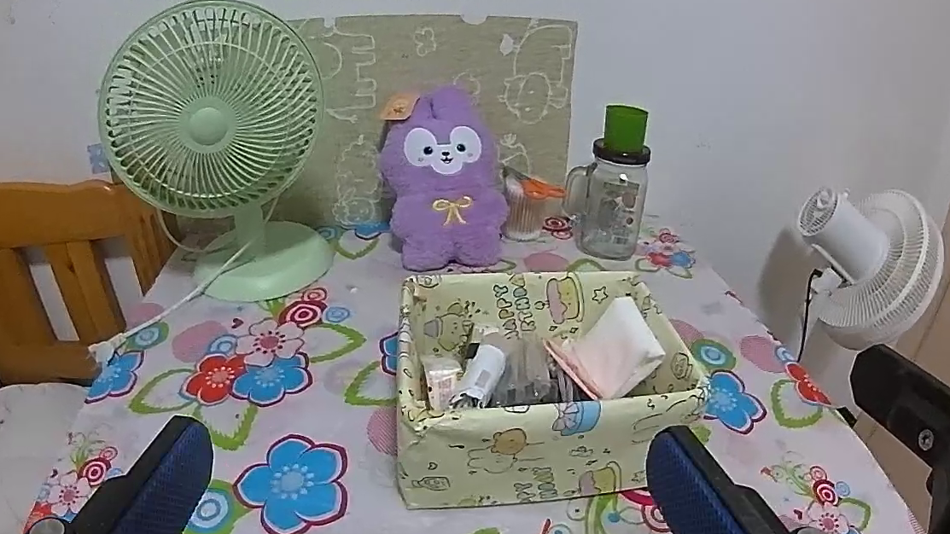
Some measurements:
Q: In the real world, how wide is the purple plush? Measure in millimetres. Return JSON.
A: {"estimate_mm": 123}
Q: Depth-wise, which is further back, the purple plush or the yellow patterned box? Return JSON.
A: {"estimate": "purple plush"}
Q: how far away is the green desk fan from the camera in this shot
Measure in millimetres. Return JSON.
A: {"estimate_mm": 404}
